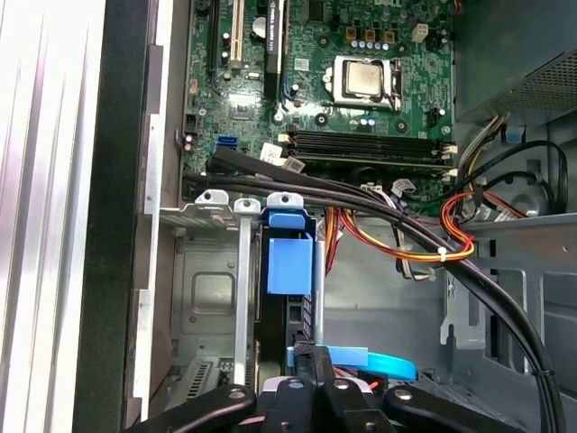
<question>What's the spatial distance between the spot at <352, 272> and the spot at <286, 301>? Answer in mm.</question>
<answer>Approx. 169 mm</answer>
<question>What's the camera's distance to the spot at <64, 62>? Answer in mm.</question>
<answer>Approx. 320 mm</answer>
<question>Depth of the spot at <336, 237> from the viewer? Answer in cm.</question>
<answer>Approx. 25.9 cm</answer>
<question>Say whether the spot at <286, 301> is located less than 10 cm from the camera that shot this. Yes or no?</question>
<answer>No</answer>
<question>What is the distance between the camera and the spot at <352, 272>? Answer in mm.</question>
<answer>Approx. 328 mm</answer>
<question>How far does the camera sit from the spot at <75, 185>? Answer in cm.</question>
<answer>Approx. 31.1 cm</answer>
